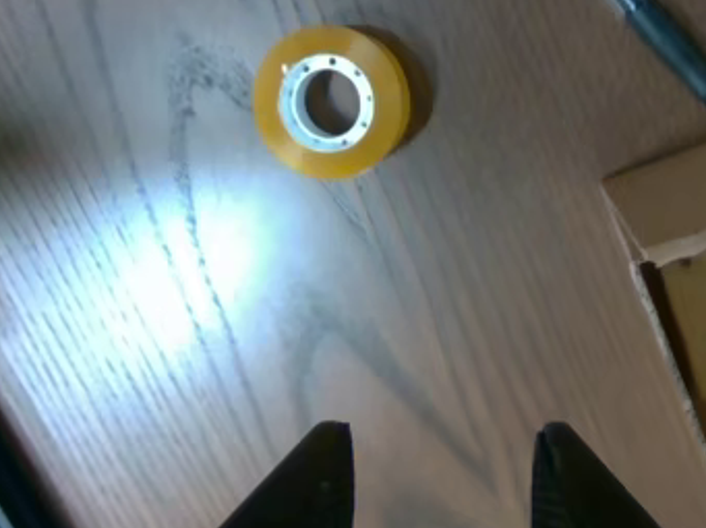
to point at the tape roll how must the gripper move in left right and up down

4 cm to the left / 2 cm up

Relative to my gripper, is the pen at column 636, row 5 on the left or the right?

Right

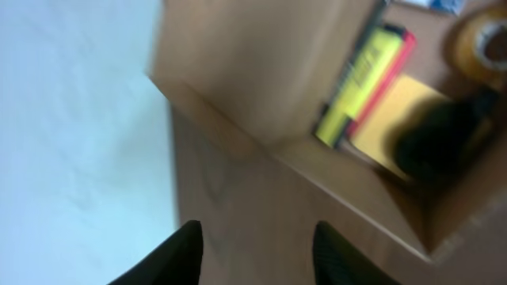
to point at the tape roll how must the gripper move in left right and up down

17 cm to the right / 6 cm up

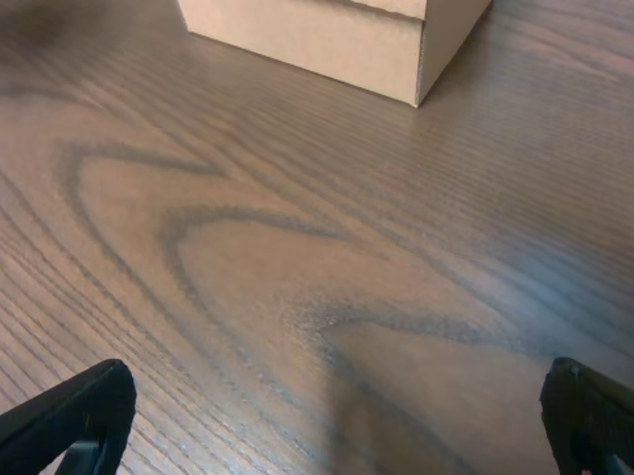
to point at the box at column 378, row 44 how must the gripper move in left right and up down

2 cm to the right / 7 cm up

